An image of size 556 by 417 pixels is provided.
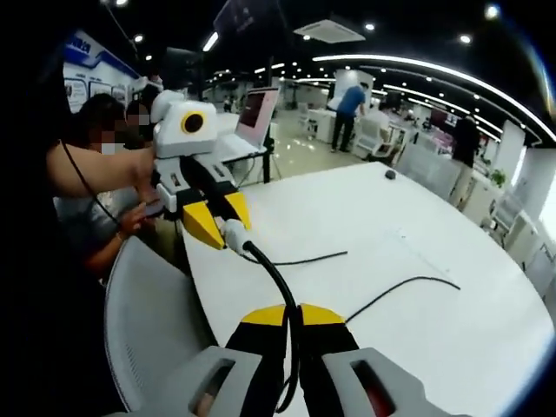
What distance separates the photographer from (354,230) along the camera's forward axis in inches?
21.07

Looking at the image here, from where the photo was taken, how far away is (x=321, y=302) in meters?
0.35

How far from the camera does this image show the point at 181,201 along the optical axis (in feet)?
0.49

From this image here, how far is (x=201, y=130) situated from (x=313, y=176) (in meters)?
0.69

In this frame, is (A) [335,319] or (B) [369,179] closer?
(A) [335,319]

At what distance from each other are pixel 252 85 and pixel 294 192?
18.160 feet

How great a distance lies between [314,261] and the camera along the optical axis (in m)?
0.44

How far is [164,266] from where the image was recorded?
0.33m

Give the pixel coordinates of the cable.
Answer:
(270,270)

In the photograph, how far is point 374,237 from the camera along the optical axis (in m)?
0.51

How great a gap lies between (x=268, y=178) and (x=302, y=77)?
5.66 metres

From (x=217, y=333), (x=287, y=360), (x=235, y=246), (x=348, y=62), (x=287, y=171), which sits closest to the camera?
(x=235, y=246)

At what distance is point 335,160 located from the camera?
10.113 ft

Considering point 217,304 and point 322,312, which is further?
point 217,304

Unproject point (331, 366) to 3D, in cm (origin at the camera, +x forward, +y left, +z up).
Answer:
(4.5, -1.5, -5.0)

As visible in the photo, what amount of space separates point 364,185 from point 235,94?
550.1 centimetres

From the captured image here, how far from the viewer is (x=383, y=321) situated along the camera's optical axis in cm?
30.1

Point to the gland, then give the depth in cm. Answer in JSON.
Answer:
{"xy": [233, 233], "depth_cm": 15.0}

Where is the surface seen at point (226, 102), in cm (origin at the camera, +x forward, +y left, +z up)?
(461.3, 180.7, 341.8)
